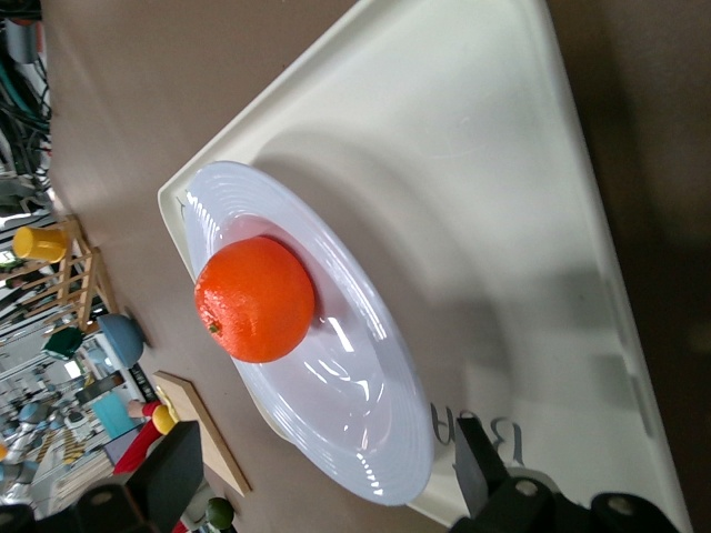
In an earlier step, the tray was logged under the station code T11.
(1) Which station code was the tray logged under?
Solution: The tray was logged under station code T11.
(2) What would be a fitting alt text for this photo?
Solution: A tilted view of a bright orange fruit on a white plate, with a cream tray beneath and a cluttered room behind.
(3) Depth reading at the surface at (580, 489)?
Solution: 17.9 cm
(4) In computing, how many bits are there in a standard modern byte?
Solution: Eight bits
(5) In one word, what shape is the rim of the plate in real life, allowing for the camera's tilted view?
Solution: Round
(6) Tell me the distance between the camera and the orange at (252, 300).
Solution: 22.6 cm
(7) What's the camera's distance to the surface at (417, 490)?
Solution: 20.8 cm
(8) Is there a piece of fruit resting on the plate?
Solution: Yes, a piece of fruit is resting on the plate.
